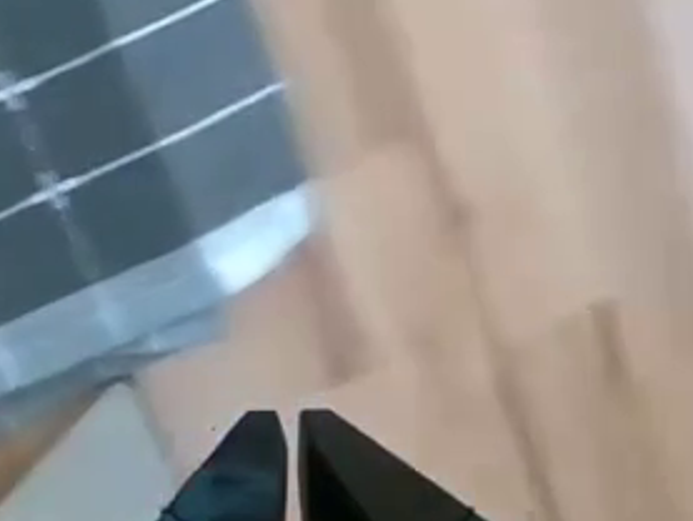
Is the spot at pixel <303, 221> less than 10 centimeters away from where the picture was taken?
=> No
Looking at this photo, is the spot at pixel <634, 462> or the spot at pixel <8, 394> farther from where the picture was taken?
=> The spot at pixel <634, 462>
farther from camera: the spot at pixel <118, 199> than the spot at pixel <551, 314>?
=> No
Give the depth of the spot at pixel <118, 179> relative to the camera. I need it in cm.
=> Approximately 24.5 centimeters
